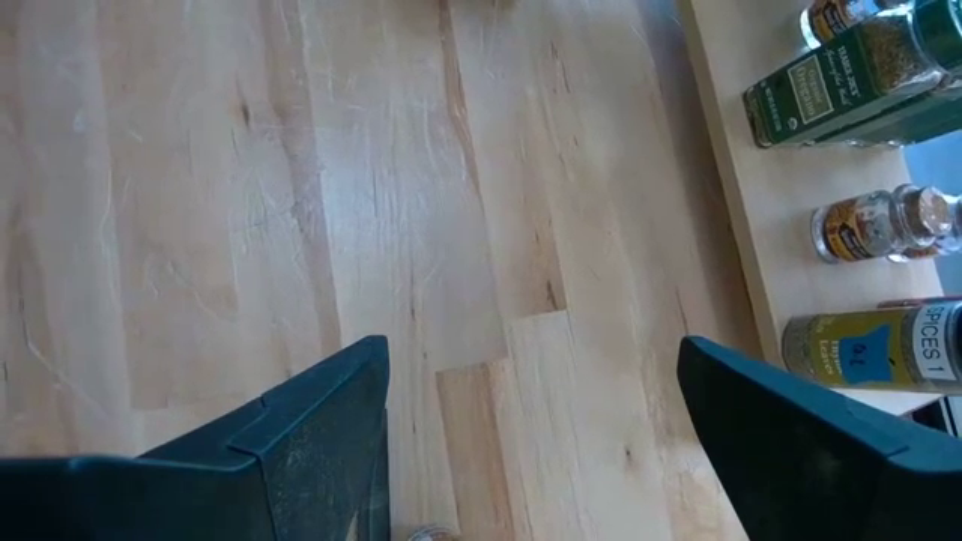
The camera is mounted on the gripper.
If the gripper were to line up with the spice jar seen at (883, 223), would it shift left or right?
right
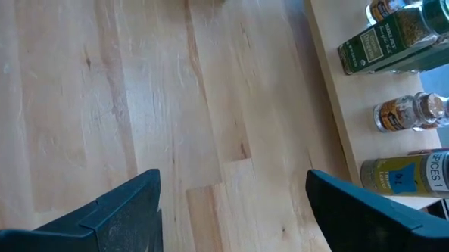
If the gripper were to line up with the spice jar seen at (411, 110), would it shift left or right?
right
